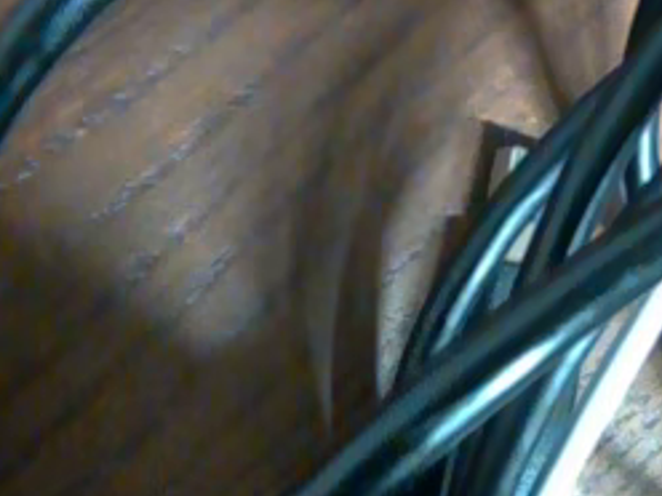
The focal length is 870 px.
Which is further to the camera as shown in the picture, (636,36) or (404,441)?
(636,36)

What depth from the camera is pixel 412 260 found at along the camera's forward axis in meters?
0.093

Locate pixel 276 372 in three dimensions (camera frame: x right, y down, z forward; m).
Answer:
(-0.005, 0.013, 0.089)

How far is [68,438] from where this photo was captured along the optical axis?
84 mm

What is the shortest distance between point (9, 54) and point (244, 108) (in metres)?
0.020

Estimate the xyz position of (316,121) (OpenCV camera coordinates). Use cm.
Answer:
(-0.1, -1.2, 9.0)

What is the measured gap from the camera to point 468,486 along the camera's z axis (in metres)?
0.083

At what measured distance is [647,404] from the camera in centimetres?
10.3

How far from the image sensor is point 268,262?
0.089m

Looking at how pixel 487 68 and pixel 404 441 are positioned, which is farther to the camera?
pixel 487 68

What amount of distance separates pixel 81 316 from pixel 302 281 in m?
0.021

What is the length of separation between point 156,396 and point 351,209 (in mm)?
27

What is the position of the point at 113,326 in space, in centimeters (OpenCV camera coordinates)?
(-2.0, 0.8, 8.5)

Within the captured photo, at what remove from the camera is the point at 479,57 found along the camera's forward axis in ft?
0.310

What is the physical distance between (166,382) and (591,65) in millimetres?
58

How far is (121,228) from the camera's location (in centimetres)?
8.5

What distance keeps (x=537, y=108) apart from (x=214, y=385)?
4.6 cm

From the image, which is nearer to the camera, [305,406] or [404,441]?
[404,441]

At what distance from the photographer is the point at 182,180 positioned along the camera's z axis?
0.086 m

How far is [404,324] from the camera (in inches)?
3.68

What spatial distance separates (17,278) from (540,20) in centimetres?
6.0
